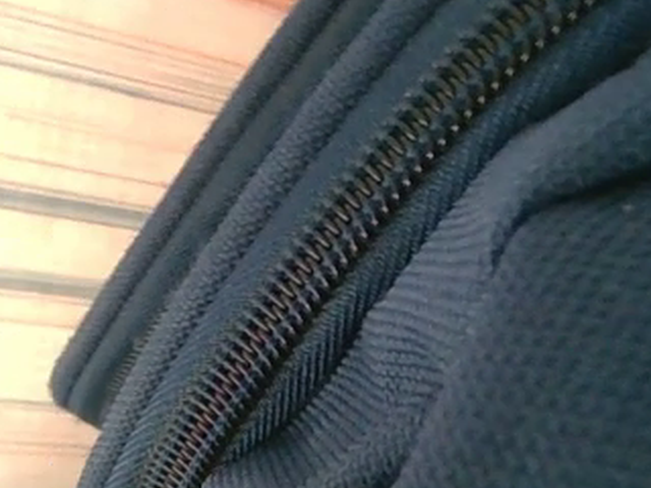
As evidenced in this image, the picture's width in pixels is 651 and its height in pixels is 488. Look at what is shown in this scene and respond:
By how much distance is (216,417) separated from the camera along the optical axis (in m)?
0.09

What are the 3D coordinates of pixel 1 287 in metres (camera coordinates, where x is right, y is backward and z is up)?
(-0.270, -0.646, -0.036)

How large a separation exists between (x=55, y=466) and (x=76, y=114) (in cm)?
31.0

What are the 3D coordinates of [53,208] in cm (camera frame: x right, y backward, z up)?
(-22.7, -65.6, 3.0)

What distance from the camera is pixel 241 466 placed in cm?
8.7

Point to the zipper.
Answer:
(483, 80)

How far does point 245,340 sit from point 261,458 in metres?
0.01

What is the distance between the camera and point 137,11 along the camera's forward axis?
662 mm

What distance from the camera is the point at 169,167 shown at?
694mm

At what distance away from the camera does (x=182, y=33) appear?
681 millimetres

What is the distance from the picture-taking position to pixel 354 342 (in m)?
0.09

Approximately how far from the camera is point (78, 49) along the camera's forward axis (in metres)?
0.65

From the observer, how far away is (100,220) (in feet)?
2.22

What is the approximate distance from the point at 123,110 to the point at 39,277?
15.7cm
